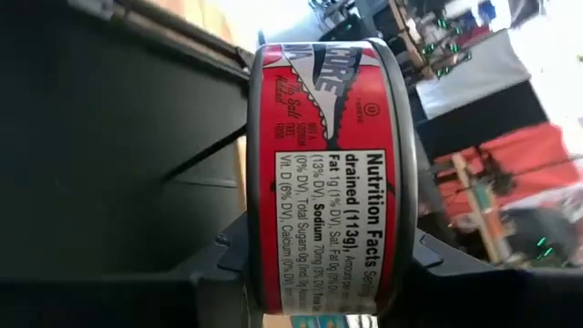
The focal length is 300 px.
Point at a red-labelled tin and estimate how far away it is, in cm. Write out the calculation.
Pixel: (332, 173)
Edge pixels: (247, 180), (416, 176)
Span in pixels = √((416 - 247)² + (180 - 176)²) = 169 px
Actual span ≈ 3.8 cm
Depth = focal length · actual span / span in pixels = 300 · 3.8 / 169 = 6.7 cm
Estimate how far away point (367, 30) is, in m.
2.878
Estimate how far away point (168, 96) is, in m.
0.467
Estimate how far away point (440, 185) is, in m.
2.684
